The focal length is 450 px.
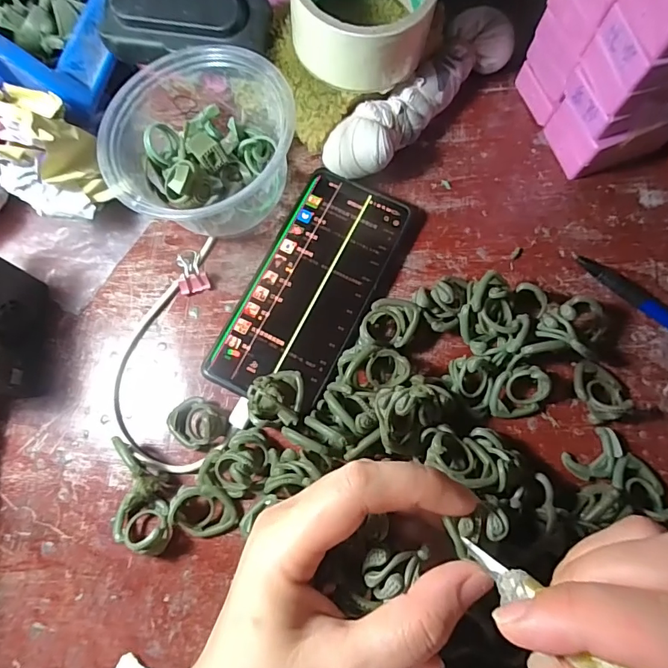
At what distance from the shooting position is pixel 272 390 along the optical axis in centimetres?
26.5

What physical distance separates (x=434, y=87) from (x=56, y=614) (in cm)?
40.0

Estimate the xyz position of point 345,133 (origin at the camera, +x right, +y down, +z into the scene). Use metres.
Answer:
(0.007, -0.126, 0.286)

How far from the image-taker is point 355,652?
0.15 m

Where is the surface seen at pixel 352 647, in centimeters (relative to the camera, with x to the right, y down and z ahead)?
(0.6, 10.6, 15.2)

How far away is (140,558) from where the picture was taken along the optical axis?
261 mm

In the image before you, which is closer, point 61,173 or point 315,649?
point 315,649

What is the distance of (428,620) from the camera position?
0.15 metres

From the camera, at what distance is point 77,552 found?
0.26 meters

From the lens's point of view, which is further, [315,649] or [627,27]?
[627,27]

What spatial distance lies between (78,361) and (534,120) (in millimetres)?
359

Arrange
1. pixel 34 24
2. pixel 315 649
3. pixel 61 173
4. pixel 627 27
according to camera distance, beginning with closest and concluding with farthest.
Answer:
1. pixel 315 649
2. pixel 627 27
3. pixel 61 173
4. pixel 34 24

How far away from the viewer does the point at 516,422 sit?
278 millimetres

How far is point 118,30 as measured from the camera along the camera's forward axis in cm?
29.6

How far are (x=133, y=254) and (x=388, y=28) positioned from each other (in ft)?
0.70

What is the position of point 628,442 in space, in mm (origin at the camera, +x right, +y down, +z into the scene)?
(180, 66, 276)

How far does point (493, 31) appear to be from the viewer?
31.3 cm

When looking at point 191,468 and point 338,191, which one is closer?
point 191,468

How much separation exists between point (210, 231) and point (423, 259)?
0.14m

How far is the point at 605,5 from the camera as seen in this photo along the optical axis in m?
0.25

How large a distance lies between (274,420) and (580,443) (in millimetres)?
185

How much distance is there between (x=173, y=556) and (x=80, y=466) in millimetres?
79

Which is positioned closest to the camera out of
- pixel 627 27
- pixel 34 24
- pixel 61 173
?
pixel 627 27
